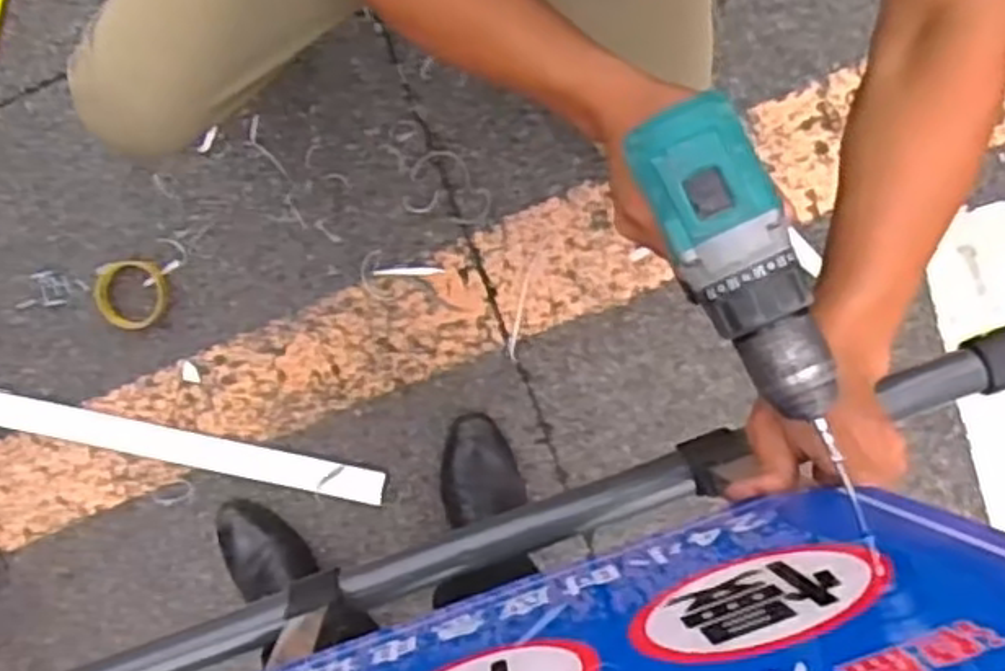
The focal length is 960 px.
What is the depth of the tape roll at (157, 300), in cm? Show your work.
Opposite edges: (91, 293), (170, 293)
Physical size ≈ 9.9 cm
Size in pixels = 170 - 91 = 79 px
Depth = focal length · physical size / size in pixels = 960 · 9.9 / 79 = 120.3 cm
